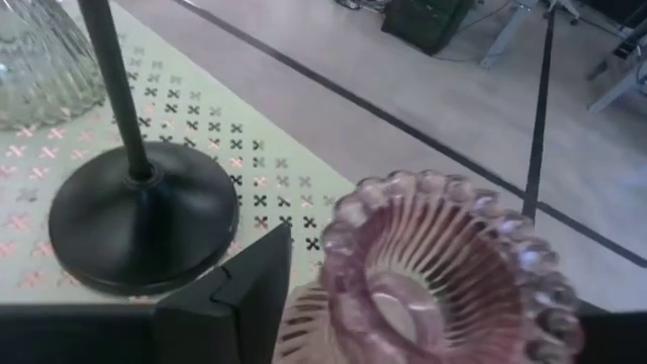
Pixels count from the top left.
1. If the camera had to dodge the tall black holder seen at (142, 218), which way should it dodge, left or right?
right
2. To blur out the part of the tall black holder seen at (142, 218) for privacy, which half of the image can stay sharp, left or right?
right
